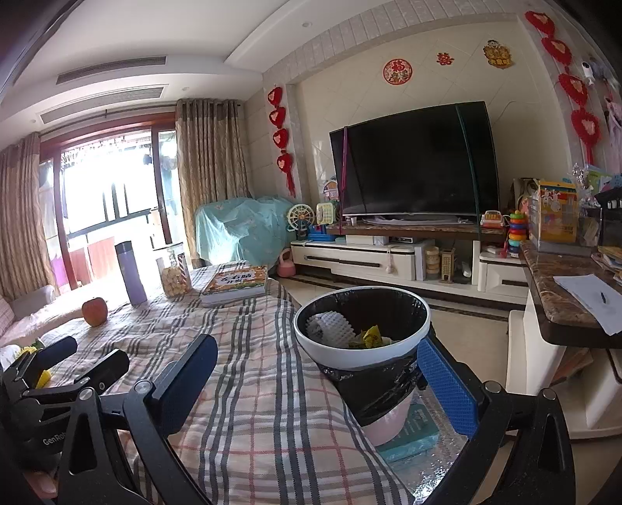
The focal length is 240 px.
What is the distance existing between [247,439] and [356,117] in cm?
210.6

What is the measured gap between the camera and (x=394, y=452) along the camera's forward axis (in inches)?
12.68

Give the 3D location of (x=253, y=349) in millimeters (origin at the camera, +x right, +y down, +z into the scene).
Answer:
(-93, 124, 333)

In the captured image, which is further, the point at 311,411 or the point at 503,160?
the point at 503,160

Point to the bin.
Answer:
(361, 330)

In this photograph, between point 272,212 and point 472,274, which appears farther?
point 272,212

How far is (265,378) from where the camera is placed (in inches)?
10.48

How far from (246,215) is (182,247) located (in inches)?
66.62

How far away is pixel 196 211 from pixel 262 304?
239.6 centimetres

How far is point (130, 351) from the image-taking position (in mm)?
331

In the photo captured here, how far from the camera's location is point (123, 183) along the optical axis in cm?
278.4

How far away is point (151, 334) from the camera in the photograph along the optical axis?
0.389m

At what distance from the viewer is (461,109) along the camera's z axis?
3.218 ft

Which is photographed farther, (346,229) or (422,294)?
(346,229)

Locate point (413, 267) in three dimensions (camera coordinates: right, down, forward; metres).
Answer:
(0.600, 0.004, 1.398)

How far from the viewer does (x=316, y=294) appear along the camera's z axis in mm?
1775

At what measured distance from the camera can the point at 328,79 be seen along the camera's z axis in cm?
170.9

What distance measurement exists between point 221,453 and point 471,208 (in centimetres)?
150.9
